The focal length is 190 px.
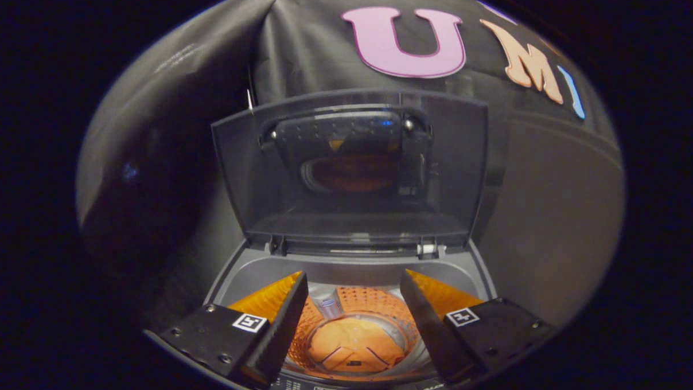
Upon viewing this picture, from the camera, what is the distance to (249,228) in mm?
260

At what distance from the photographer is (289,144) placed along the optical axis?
7.67 inches

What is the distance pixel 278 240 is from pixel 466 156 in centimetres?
28.0

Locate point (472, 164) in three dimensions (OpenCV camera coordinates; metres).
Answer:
(0.146, -0.043, 0.182)

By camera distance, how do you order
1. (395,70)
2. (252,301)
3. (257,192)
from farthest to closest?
1. (395,70)
2. (257,192)
3. (252,301)

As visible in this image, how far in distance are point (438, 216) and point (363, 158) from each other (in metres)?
0.12

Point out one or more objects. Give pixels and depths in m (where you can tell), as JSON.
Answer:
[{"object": "small grey top-loading washing machine", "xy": [245, 263], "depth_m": 0.233}, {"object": "round perforated drum", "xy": [380, 302]}]

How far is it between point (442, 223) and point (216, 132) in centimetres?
33.0

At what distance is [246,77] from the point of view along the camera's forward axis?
318mm

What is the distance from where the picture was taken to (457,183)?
19.4 cm

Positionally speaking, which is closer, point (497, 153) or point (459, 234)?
point (459, 234)

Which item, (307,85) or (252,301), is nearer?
(252,301)

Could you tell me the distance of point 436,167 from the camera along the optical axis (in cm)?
19.1

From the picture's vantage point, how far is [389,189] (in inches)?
8.30

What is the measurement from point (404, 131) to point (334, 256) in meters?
0.20

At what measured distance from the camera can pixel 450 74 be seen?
301mm

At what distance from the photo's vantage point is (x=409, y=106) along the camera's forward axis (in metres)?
0.16

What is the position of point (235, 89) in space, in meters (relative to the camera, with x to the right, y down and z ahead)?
(-0.252, -0.272, 0.300)
